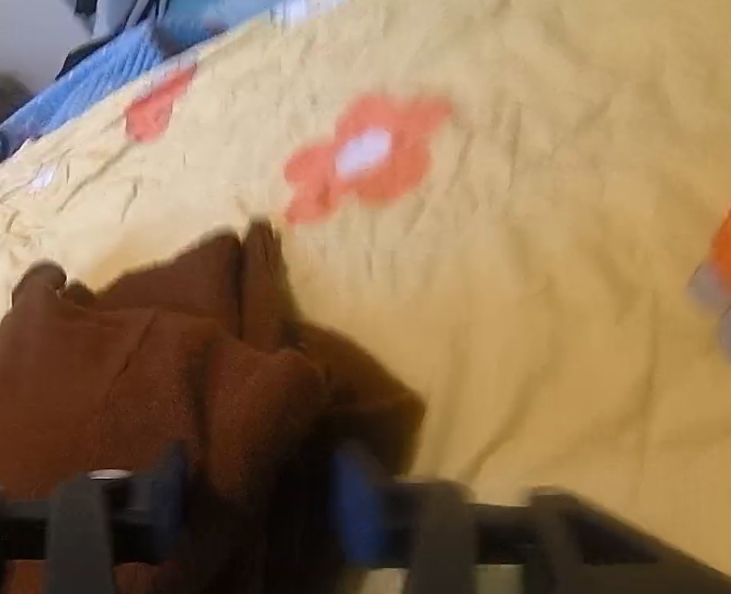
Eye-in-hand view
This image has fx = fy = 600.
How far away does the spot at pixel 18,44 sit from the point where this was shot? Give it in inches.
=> approx. 93.4 in
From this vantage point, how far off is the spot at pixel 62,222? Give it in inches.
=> approx. 17.9 in
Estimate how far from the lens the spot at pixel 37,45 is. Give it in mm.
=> approx. 2391 mm
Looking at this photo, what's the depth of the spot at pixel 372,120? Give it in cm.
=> approx. 32.0 cm
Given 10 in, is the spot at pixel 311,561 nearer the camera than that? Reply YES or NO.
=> YES
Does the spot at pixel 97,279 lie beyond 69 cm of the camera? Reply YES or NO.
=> NO
